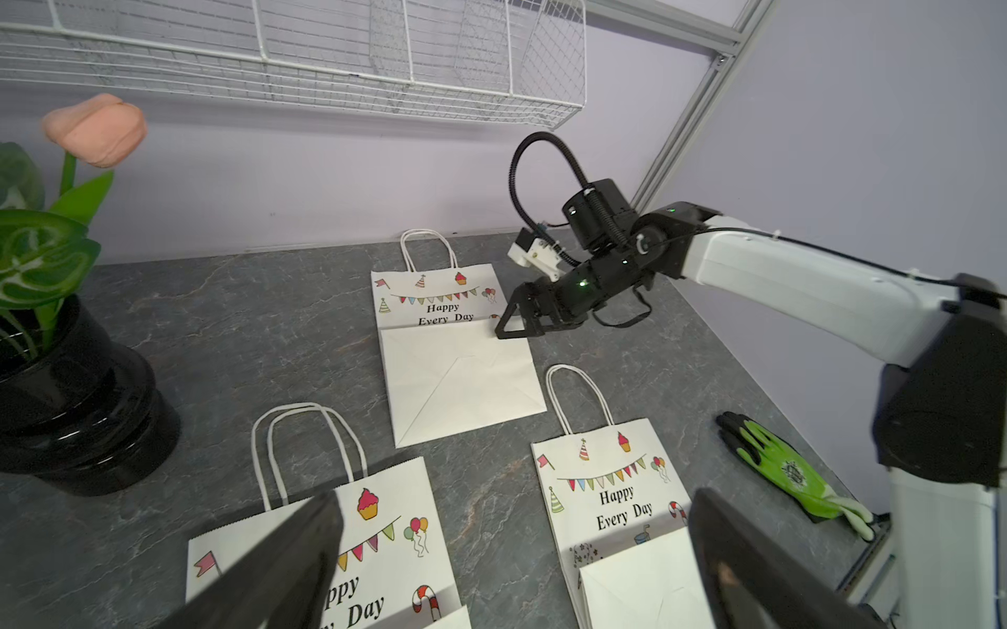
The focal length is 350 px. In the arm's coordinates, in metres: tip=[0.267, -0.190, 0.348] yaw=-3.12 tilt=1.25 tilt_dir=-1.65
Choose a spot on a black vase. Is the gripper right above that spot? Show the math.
Black vase: at (89, 422)
Spot straight below the gripper: (403, 626)
Gap right in the image ≈ -0.269 m
Gap up in the image ≈ 0.105 m
Image right, in the arm's axes = (cos(yaw), sin(yaw)) = (cos(-3.12), sin(-3.12)) = (-1.000, -0.022)
Image up, in the arm's axes = (-sin(yaw), cos(yaw)) = (0.022, -1.000)
Move = gap right · image right + gap up · image up = -0.269 · (-1.000, -0.022) + 0.105 · (0.022, -1.000) = (0.271, -0.099) m
Target = tip + move = (0.267, -0.190) + (0.271, -0.099) = (0.538, -0.289) m
Length of the move = √(0.271² + (-0.099)²) = 0.289 m
Lined up (within 0.02 m)? 0.289 ≥ 0.02, so no
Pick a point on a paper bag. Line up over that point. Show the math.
Paper bag: at (459, 376)
Spot straight below the gripper: (403, 626)
Gap right in the image ≈ 0.026 m
Gap up in the image ≈ 0.247 m
Image right, in the arm's axes = (cos(yaw), sin(yaw)) = (cos(-3.12), sin(-3.12)) = (-1.000, -0.022)
Image up, in the arm's axes = (-sin(yaw), cos(yaw)) = (0.022, -1.000)
Move = gap right · image right + gap up · image up = 0.026 · (-1.000, -0.022) + 0.247 · (0.022, -1.000) = (-0.021, -0.248) m
Target = tip + move = (0.267, -0.190) + (-0.021, -0.248) = (0.246, -0.438) m
Length of the move = √((-0.021)² + (-0.248)²) = 0.249 m
Lined up to begin with (within 0.02 m)? 0.249 ≥ 0.02, so no
